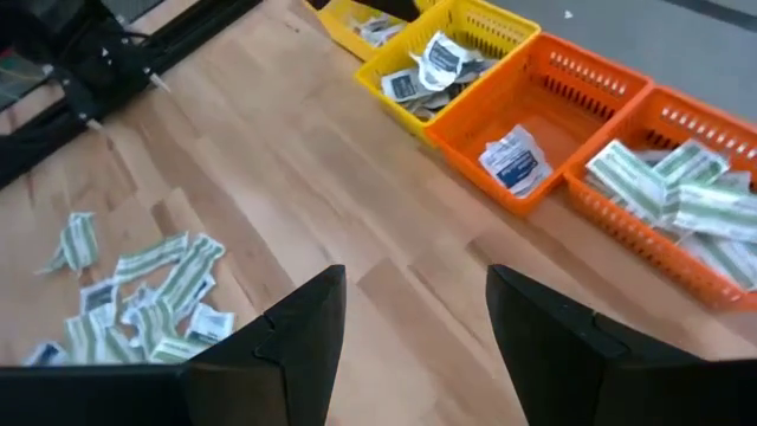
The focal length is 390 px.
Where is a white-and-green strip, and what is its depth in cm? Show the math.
Pixel: (137, 264)
Edge pixels: (114, 273), (187, 244)
Size in pixels = √((187 − 114)² + (273 − 244)²) = 79 px
Physical size ≈ 8.8 cm
Depth = focal length × physical size / size in pixels = 390 × 8.8 / 79 = 43.4 cm
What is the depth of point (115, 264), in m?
0.425
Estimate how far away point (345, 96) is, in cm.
45.9
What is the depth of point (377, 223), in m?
0.371
